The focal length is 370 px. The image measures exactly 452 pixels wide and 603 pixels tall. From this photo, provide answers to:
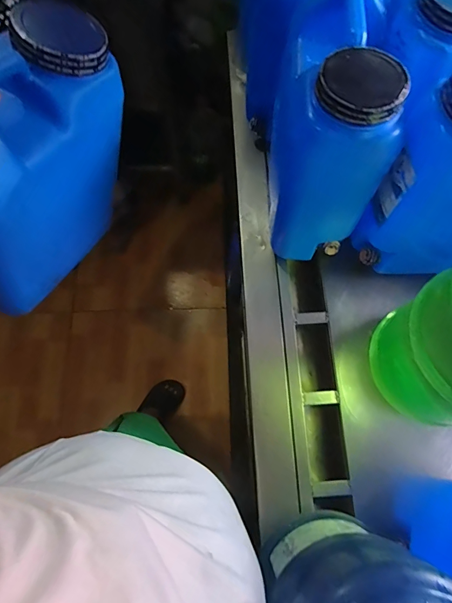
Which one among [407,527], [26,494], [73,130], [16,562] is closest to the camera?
[16,562]

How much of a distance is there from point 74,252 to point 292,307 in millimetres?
470

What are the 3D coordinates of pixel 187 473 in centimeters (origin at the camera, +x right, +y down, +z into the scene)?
(-4.1, 18.8, 40.7)

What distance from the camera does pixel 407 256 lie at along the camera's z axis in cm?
73.6

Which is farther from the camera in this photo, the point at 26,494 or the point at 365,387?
the point at 365,387

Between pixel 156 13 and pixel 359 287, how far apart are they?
83.4 centimetres

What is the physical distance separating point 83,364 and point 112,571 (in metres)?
1.342

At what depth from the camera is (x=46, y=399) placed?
1.427 metres

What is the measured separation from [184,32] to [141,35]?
0.486 meters

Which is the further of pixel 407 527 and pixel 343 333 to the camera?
pixel 343 333

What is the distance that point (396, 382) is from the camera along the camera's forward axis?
0.750 metres

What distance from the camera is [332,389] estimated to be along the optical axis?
2.586 feet

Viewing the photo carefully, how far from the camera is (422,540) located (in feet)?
1.863

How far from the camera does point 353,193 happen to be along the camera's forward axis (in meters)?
0.665

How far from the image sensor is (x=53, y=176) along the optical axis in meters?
0.556

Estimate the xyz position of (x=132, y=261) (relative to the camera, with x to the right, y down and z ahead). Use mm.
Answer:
(-381, -162, 1565)

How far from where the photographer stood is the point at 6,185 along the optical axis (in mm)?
467

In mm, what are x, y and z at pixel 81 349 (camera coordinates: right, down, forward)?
(-554, 185, 1467)

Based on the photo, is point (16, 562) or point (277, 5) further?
point (277, 5)

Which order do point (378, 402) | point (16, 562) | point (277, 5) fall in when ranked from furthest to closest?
point (378, 402)
point (277, 5)
point (16, 562)

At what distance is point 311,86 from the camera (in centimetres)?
53.5

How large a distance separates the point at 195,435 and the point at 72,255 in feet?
3.050

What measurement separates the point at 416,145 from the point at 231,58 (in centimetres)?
73.9
